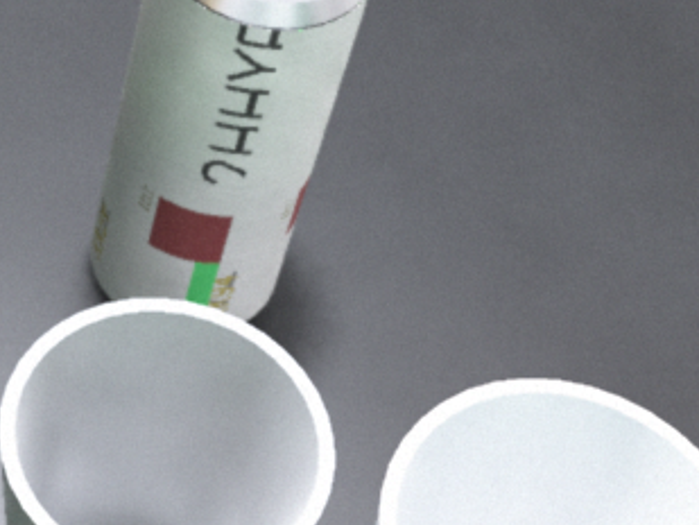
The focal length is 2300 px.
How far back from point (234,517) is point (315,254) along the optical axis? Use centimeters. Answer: by 9.5 centimetres
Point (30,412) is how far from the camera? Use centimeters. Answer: That's 52.4 centimetres.
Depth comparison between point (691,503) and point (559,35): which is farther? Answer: Point (559,35) sits farther back.
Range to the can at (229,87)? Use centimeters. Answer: That's 54.5 centimetres.
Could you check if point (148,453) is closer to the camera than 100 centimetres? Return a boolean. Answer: True
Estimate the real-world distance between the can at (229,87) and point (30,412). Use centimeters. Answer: I get 9.1 centimetres.
